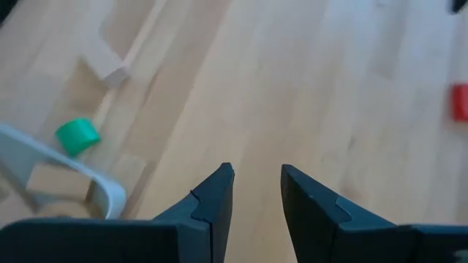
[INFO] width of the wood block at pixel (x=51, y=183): 1.1 inches
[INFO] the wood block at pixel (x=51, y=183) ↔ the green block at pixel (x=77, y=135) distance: 2.2 inches
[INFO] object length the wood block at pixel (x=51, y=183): 2.4 inches
